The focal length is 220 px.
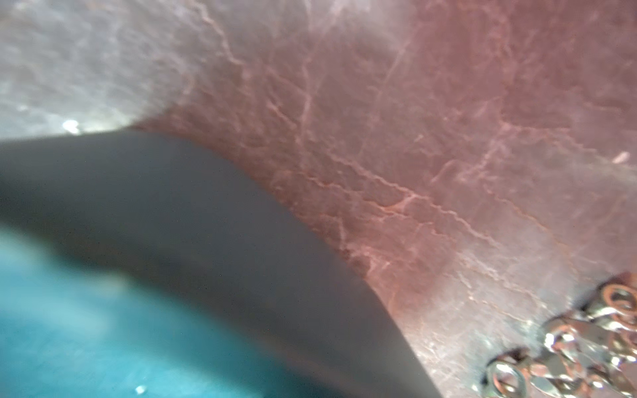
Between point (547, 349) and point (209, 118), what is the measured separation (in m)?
0.23

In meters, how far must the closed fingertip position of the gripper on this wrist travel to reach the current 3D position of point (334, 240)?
0.03

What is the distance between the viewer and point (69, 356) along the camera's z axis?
0.301 feet

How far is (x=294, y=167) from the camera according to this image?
8.4 cm

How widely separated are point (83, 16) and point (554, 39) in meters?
0.15

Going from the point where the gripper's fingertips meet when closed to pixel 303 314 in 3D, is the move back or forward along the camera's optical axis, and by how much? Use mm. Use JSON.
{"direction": "back", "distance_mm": 36}

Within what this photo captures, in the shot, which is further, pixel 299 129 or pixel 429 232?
pixel 429 232

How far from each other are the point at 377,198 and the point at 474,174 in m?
0.04

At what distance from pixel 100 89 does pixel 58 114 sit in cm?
1.5

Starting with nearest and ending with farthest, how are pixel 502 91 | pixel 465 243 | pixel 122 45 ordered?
1. pixel 122 45
2. pixel 502 91
3. pixel 465 243

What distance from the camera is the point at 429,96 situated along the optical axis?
8.2 centimetres

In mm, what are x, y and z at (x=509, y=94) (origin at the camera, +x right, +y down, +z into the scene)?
(75, -36, 85)

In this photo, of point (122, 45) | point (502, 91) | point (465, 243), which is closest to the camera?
point (122, 45)

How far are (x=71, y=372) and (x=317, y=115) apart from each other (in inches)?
5.63

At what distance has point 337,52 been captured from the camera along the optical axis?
72 millimetres

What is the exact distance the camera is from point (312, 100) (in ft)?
0.25

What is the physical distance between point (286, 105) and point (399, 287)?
0.10 metres

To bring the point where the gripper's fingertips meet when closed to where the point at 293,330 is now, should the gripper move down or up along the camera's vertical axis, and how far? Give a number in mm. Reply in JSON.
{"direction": "up", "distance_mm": 20}

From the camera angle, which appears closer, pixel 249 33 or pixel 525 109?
pixel 249 33

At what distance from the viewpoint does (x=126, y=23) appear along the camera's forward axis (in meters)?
0.06

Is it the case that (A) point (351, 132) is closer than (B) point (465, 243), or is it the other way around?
(A) point (351, 132)

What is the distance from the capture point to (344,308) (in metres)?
0.07

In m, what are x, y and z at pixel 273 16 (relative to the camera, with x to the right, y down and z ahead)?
(-0.012, -0.050, 0.067)

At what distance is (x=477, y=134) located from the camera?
0.09 metres

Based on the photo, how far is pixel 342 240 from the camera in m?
0.10

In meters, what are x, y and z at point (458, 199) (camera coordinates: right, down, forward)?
(0.064, 0.002, 0.100)

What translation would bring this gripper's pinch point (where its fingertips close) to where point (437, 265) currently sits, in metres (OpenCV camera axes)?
(0.061, -0.018, 0.017)
